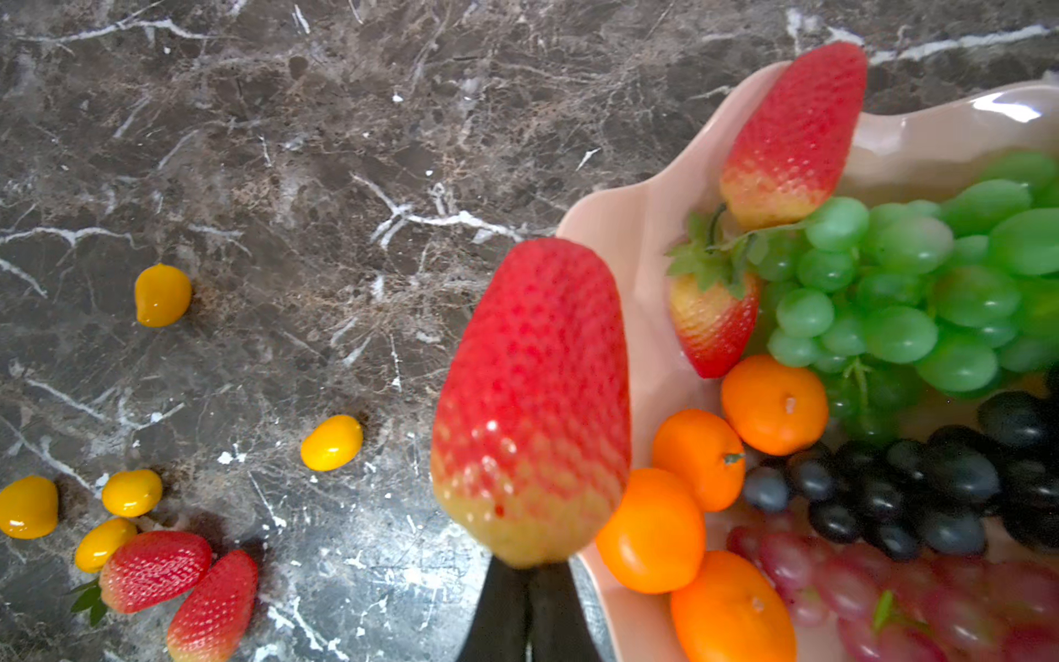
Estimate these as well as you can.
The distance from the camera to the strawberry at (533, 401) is 6 cm.
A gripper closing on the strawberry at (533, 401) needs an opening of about 4 cm.
